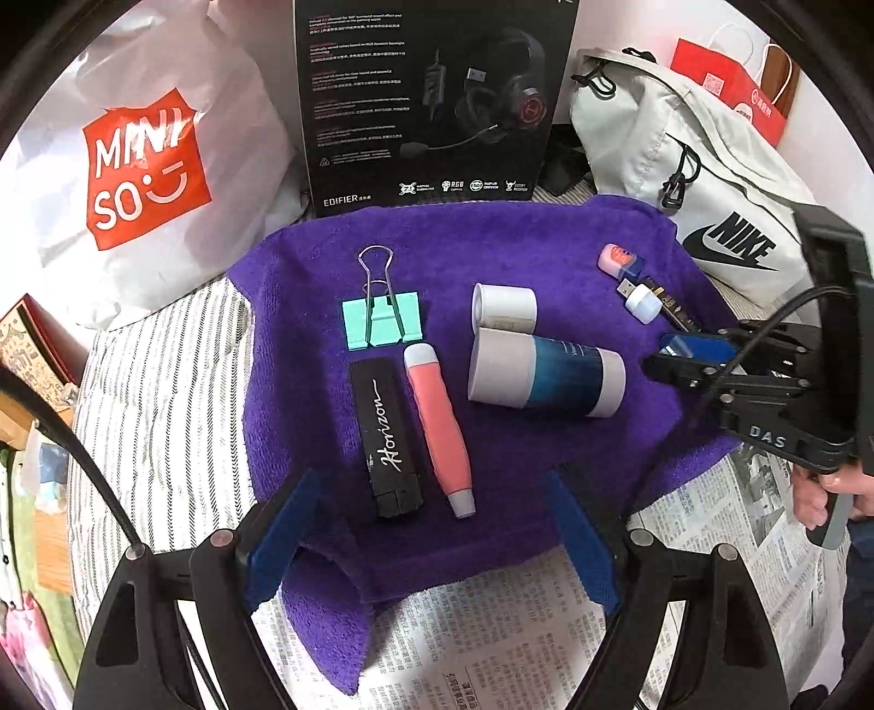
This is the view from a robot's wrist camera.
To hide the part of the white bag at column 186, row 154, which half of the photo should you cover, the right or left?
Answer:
left
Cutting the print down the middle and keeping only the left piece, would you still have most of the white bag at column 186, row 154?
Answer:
yes
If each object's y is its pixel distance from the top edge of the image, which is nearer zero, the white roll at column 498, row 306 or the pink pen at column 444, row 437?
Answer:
the white roll
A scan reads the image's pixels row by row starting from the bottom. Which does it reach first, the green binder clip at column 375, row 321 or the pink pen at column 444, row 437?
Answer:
the pink pen
